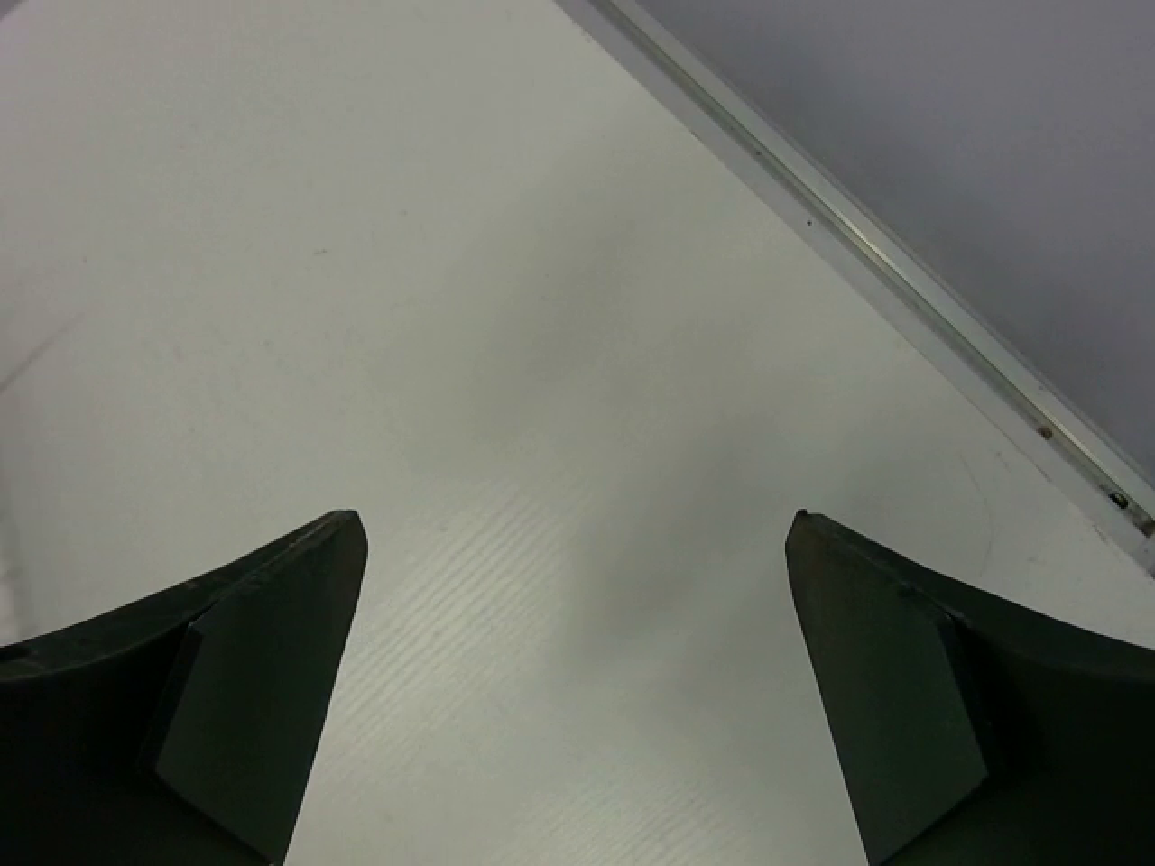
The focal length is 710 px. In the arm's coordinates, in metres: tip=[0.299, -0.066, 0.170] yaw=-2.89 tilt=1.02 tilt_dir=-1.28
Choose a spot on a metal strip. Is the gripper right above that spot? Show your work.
Metal strip: at (867, 262)
Spot straight below the gripper: (605, 539)
Error right in the image ≈ 0.130 m
Error up in the image ≈ 0.135 m
Image right, in the arm's axes = (cos(yaw), sin(yaw)) = (cos(-2.89), sin(-2.89)) = (-0.969, -0.249)
Image up, in the arm's axes = (-sin(yaw), cos(yaw)) = (0.249, -0.969)
Move = error right × image right + error up × image up = 0.130 × (-0.969, -0.249) + 0.135 × (0.249, -0.969) = (-0.092, -0.163) m
Goal = tip + move = (0.299, -0.066) + (-0.092, -0.163) = (0.207, -0.229) m
Distance to move = √((-0.092)² + (-0.163)²) = 0.187 m
Lined up (within 0.02 m)? 0.187 ≥ 0.02, so no
